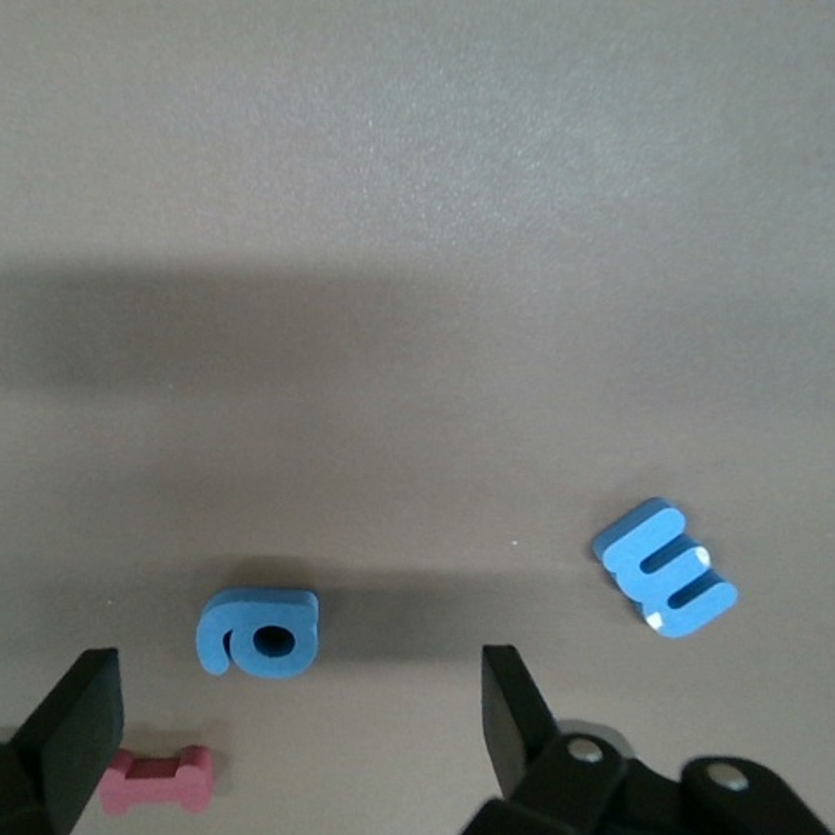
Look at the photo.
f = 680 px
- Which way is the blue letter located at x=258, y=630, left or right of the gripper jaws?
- left
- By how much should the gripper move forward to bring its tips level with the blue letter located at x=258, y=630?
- ~2.2 cm
